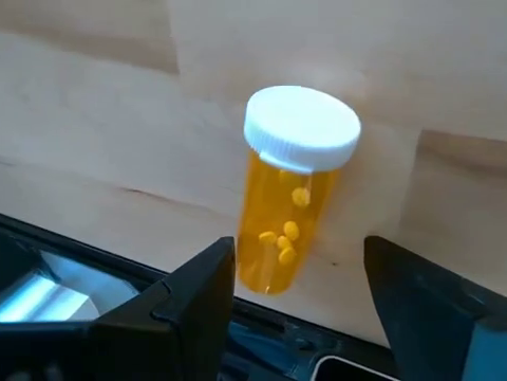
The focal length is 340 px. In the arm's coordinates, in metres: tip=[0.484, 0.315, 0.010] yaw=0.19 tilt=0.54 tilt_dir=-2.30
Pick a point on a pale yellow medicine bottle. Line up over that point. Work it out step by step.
Pale yellow medicine bottle: at (301, 125)
Going straight down, the gripper lands at: (308, 245)
Offset right in the image: about -0.002 m
Offset up in the image: about 0.046 m
Image right, in the arm's axes = (cos(yaw), sin(yaw)) = (cos(0.19), sin(0.19)) = (0.982, 0.189)
Image up, in the arm's axes = (-sin(yaw), cos(yaw)) = (-0.189, 0.982)
Move = offset right * image right + offset up * image up = -0.002 * (0.982, 0.189) + 0.046 * (-0.189, 0.982) = (-0.011, 0.045) m
Target = tip + move = (0.484, 0.315) + (-0.011, 0.045) = (0.473, 0.360) m
Length of the move = sqrt((-0.011)^2 + 0.045^2) = 0.046 m
Lined up to begin with (within 0.02 m)? 0.046 >= 0.02, so no
